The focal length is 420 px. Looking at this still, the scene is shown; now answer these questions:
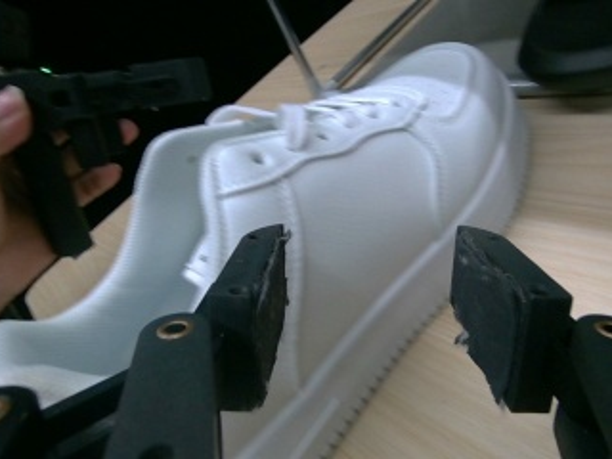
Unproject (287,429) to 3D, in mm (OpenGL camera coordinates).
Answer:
(-6, -66, -138)

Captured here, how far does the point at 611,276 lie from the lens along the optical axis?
151mm

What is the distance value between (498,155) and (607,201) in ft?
0.168

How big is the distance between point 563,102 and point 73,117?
26.9 cm

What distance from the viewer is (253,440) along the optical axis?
0.132m

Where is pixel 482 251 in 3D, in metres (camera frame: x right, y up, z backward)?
(0.037, -0.005, -0.084)

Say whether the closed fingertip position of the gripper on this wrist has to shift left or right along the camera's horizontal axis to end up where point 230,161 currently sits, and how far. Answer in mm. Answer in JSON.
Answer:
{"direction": "left", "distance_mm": 40}

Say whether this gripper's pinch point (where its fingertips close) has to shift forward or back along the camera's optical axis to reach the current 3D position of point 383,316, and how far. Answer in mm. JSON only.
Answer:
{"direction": "forward", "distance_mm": 43}

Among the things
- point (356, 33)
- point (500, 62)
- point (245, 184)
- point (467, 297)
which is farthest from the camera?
point (356, 33)

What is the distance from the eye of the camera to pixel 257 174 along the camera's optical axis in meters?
0.128

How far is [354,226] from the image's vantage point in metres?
0.141

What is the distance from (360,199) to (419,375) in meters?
0.076

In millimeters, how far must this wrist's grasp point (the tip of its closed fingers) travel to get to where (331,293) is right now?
31

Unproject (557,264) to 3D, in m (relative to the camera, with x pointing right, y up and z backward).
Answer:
(0.104, -0.015, -0.165)

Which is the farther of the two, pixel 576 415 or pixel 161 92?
pixel 161 92

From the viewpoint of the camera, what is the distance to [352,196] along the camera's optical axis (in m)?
0.141

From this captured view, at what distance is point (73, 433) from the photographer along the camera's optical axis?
6.5 cm

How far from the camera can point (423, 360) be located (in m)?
0.165

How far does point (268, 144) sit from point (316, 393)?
85mm

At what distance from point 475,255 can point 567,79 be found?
17.4cm

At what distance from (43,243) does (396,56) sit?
1.059 feet

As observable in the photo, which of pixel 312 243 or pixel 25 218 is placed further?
pixel 25 218

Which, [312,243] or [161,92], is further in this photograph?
[161,92]

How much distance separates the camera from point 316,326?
0.136m

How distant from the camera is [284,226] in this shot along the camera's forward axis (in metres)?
0.127

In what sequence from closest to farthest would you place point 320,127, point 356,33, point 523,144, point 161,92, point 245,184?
point 245,184
point 320,127
point 523,144
point 161,92
point 356,33

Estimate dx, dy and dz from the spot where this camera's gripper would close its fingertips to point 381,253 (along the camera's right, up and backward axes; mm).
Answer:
(11, -2, -36)
